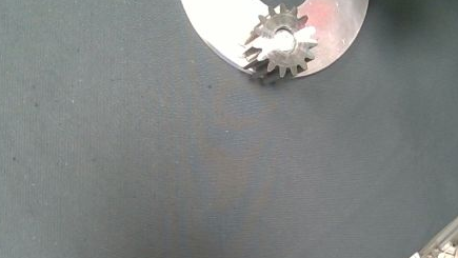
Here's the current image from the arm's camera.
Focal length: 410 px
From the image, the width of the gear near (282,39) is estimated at 4.2 cm.
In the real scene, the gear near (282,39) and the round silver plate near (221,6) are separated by 4.4 cm, point to point.
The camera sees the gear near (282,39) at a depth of 24.6 cm.
